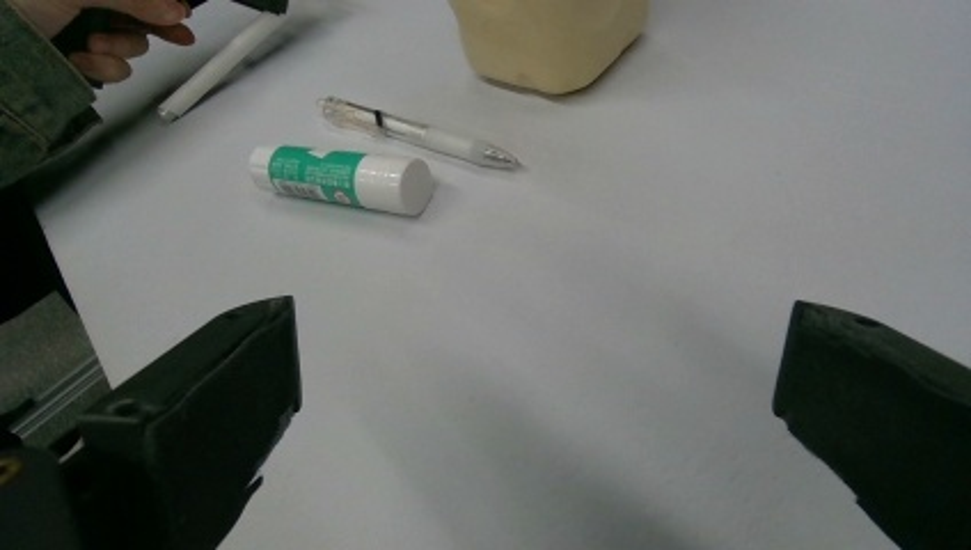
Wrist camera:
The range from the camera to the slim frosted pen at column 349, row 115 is 0.28 meters.
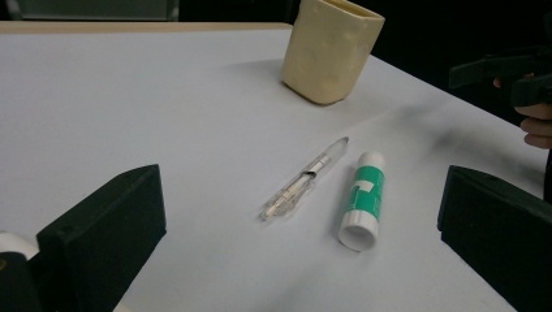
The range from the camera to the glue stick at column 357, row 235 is 0.19 meters.
